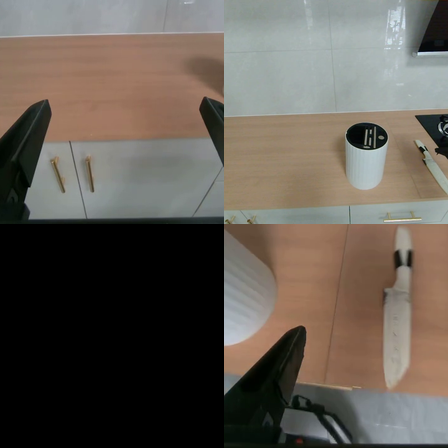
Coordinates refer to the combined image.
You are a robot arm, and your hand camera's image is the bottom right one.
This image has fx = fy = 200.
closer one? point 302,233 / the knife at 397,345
knife at 397,345

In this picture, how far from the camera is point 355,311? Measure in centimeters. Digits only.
34.5

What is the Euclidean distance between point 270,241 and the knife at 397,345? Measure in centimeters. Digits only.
31.6

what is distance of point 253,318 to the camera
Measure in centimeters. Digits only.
34.1

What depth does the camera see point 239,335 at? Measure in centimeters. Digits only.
34.8

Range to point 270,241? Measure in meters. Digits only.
0.417

